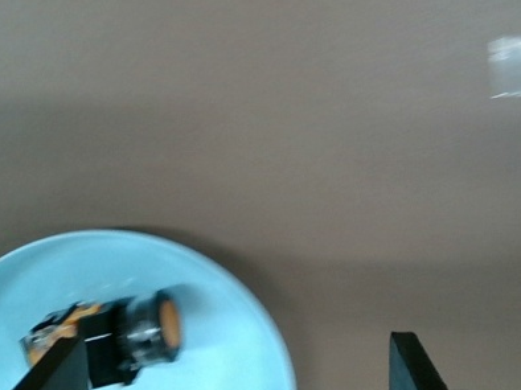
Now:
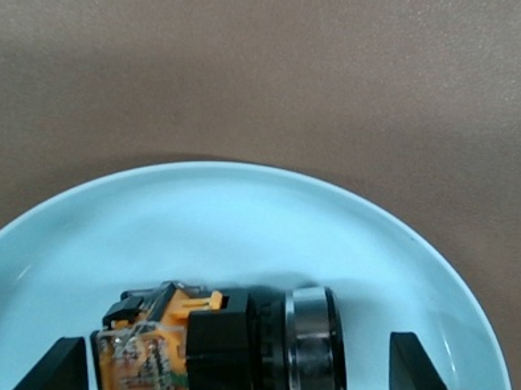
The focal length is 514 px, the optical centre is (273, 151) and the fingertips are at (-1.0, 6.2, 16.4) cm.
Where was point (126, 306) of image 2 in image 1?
[45, 318]
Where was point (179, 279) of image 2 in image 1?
[80, 300]
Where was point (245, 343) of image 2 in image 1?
[108, 330]
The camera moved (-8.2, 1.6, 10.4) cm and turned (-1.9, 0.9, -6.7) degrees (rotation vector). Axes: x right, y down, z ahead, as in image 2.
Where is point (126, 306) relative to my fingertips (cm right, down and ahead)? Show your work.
In image 1: (45, 318)
Lens distortion: small
Without the rotation = (45, 318) rotated by (1.9, -0.9, 6.7) degrees = (21, 273)
Shift in x = 21 - 126 = -105 px
Pixels from centre = 21 - 273 = -252 px
Depth = (focal length × move right - pixels from centre × move ahead) / shift = (514 × (-8.2) - (-252) × 10.4) / (-105) = (-4214.8 - (-2620.8)) / (-105) = -1594 / (-105) = 15.2 cm
Right of the camera = (x - centre x) × depth / focal length = (126 - 273) × 15.2 / 514 = -4.3 cm
Down from the camera = (y - centre y) × depth / focal length = (306 - 151) × 15.2 / 514 = 4.6 cm
From the fingertips = (right, down, depth) - fingertips = (-4.3, 4.6, 15.2) - (-1.0, 6.2, 16.4) = (-3.3, -1.6, -1.2) cm
Would closing now pinch that exact spot? no
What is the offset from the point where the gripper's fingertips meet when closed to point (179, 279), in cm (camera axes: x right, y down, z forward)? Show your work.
In image 1: (80, 300)
Lens distortion: small
Without the rotation = (80, 300) rotated by (1.9, -0.9, 6.7) degrees = (57, 259)
Shift in x = 57 - 179 = -122 px
Pixels from centre = 57 - 273 = -216 px
Depth = (focal length × move right - pixels from centre × move ahead) / shift = (514 × (-8.2) - (-216) × 10.4) / (-122) = (-4214.8 - (-2246.4)) / (-122) = -1968.4 / (-122) = 16.1 cm
Right of the camera = (x - centre x) × depth / focal length = (179 - 273) × 16.1 / 514 = -2.9 cm
Down from the camera = (y - centre y) × depth / focal length = (279 - 151) × 16.1 / 514 = 4.0 cm
From the fingertips = (right, down, depth) - fingertips = (-2.9, 4.0, 16.1) - (-1.0, 6.2, 16.4) = (-1.9, -2.2, -0.3) cm
Would closing now pinch that exact spot? no
